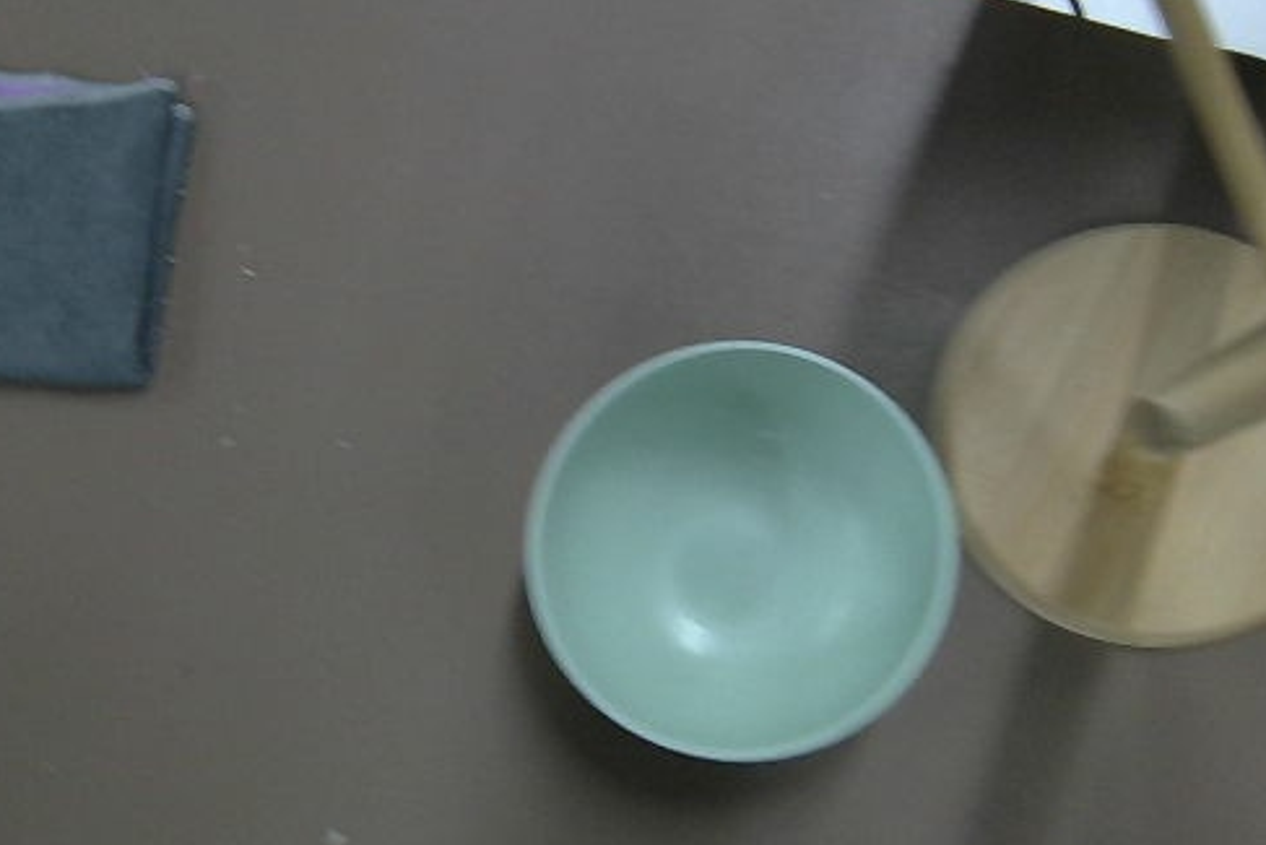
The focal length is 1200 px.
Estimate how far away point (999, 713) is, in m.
0.419
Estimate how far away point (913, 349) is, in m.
0.441
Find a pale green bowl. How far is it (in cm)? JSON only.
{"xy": [742, 547], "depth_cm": 42.8}
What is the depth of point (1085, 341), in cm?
42.5
